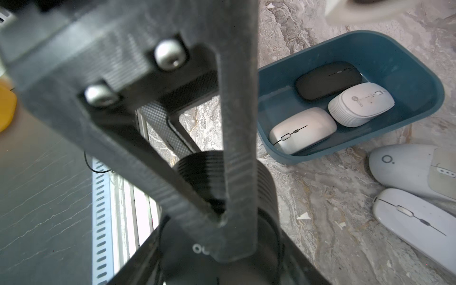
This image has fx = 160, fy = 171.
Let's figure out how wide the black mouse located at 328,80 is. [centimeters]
5.7 cm.
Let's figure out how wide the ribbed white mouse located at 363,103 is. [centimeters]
5.8 cm.
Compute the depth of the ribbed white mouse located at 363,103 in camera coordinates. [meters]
0.252 m.
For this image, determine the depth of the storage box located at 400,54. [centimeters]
24.1 cm.
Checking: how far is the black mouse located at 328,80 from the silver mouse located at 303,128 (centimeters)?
10.9 cm.
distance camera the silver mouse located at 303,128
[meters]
0.264 m.
